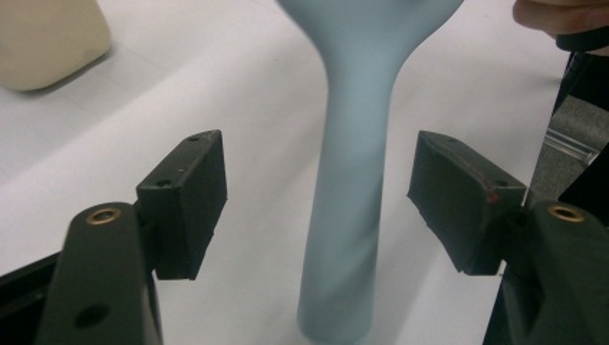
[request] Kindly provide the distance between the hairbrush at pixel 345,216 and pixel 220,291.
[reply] 0.089m
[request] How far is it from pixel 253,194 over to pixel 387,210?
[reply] 0.083m
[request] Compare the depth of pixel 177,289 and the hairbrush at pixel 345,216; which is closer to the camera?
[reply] The hairbrush at pixel 345,216
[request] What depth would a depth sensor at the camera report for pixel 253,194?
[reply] 0.192m
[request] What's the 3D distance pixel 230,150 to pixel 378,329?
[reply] 0.138m
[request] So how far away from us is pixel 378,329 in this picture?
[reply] 0.157m
